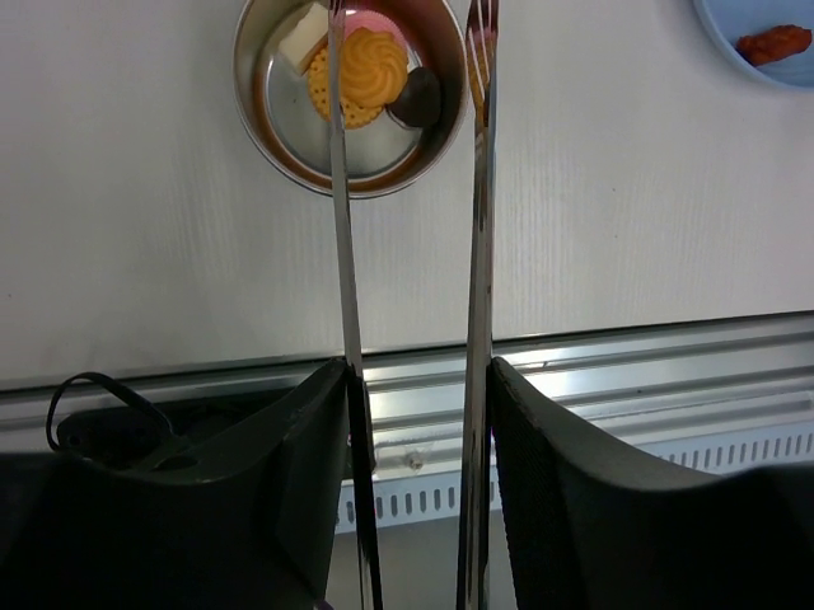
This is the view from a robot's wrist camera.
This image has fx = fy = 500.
**Question:** What's the straight-line gap from fingertip to the blue plate seen at x=728, y=19? Report lengths in millimeters. Roughly is fine. Number only.
**Answer:** 340

